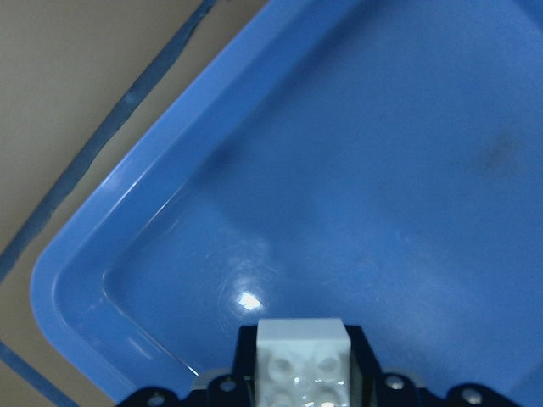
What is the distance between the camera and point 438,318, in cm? Around 22.4 centimeters.
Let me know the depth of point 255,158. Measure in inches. Around 8.7 inches.
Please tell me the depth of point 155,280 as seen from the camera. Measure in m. Around 0.232 meters.
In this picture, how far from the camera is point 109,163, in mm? Around 226 millimeters.
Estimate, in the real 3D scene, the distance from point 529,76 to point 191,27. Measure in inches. Around 7.2 inches.
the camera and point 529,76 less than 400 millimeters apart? Yes.
